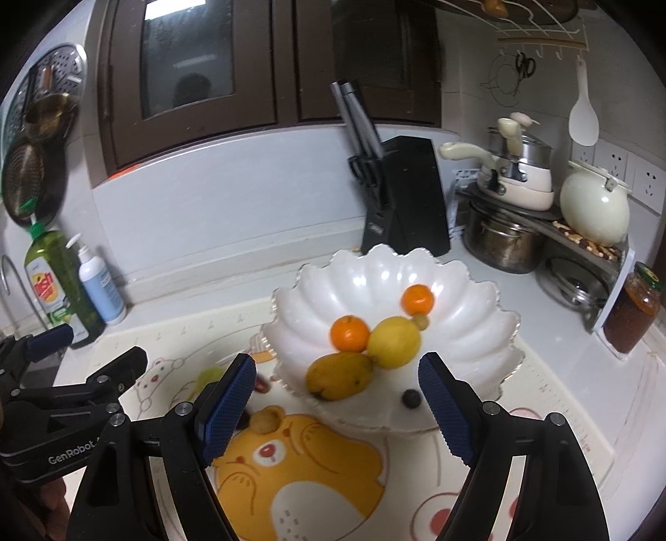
1. Is the lemon at <394, 342>'s width under 0.03m? Yes or no?
no
